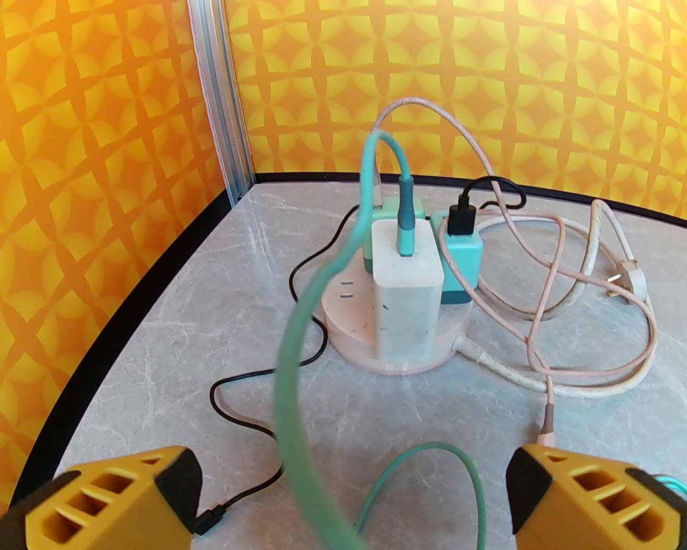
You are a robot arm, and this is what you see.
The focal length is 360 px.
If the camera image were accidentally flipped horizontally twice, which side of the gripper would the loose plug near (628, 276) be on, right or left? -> Right
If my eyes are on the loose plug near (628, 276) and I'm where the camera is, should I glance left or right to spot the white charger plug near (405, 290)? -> Left
